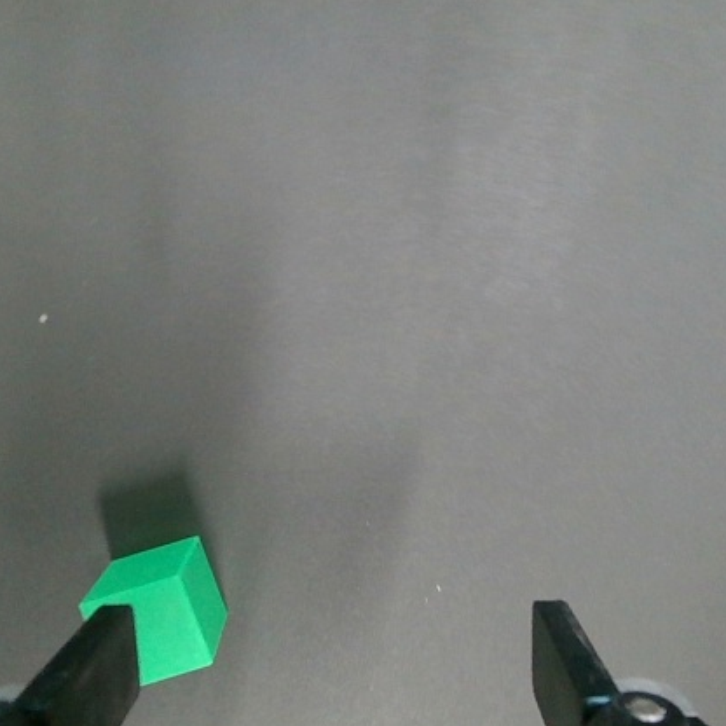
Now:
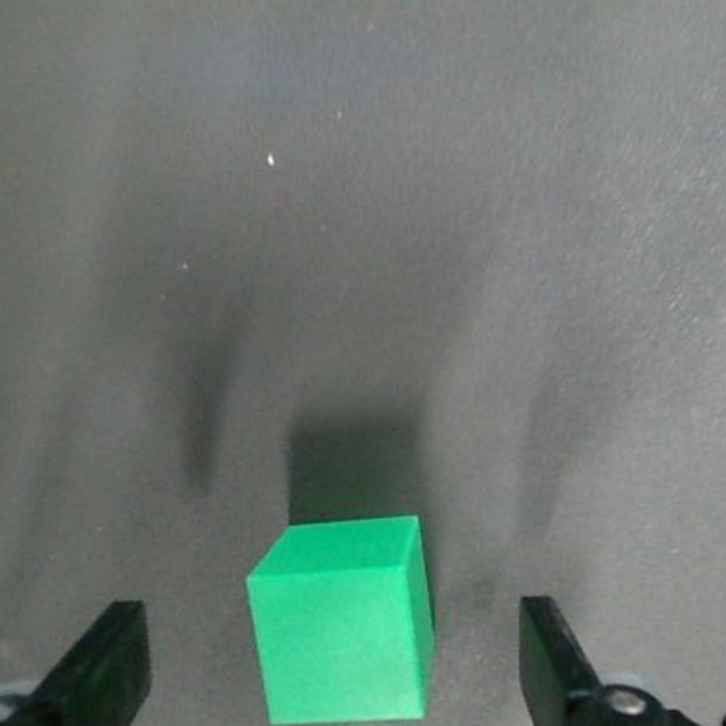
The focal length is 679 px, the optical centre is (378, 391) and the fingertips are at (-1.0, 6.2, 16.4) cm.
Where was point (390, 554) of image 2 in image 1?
[179, 564]
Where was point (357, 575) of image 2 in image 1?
[160, 584]
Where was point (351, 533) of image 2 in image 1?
[155, 556]
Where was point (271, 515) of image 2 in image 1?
[97, 556]
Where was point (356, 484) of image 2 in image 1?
[153, 523]
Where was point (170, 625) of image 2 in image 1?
[39, 649]
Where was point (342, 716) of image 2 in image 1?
[161, 677]
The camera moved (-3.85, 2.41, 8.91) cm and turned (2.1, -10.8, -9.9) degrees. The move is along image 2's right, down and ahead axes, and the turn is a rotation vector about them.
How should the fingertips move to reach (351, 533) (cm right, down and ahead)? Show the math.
Same point in image 1: (155, 556)
Lens distortion: small
With the camera's turn undone = (155, 556) rotated by (-2.1, 10.8, 9.9) degrees = (262, 546)
Shift in x = 262 − 351 = -89 px
Pixels from centre = 262 − 378 = -116 px
Depth = (focal length × move right − pixels from centre × move ahead) / shift = (679 × (-3.85) − (-116) × 8.91) / (-89) = (-2614.15 − (-1033.56)) / (-89) = -1580.59 / (-89) = 17.8 cm
Right of the camera = (x − centre x) × depth / focal length = (351 − 378) × 17.8 / 679 = -0.7 cm
Down from the camera = (y − centre y) × depth / focal length = (533 − 391) × 17.8 / 679 = 3.7 cm
Offset = (right, down, depth) − fingertips = (-0.7, 3.7, 17.8) − (-1.0, 6.2, 16.4) = (0.3, -2.5, 1.4) cm
Between the fingers? no
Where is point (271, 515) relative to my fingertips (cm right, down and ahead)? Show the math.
Same point in image 1: (97, 556)
Lens distortion: small
With the camera's turn undone = (97, 556) rotated by (-2.1, 10.8, 9.9) degrees = (211, 534)
Shift in x = 211 − 271 = -60 px
Pixels from centre = 211 − 378 = -167 px
Depth = (focal length × move right − pixels from centre × move ahead) / shift = (679 × (-3.85) − (-167) × 8.91) / (-60) = (-2614.15 − (-1487.97)) / (-60) = -1126.18 / (-60) = 18.8 cm
Right of the camera = (x − centre x) × depth / focal length = (271 − 378) × 18.8 / 679 = -3.0 cm
Down from the camera = (y − centre y) × depth / focal length = (515 − 391) × 18.8 / 679 = 3.4 cm
Offset = (right, down, depth) − fingertips = (-3.0, 3.4, 18.8) − (-1.0, 6.2, 16.4) = (-2.0, -2.8, 2.4) cm
Between the fingers? no
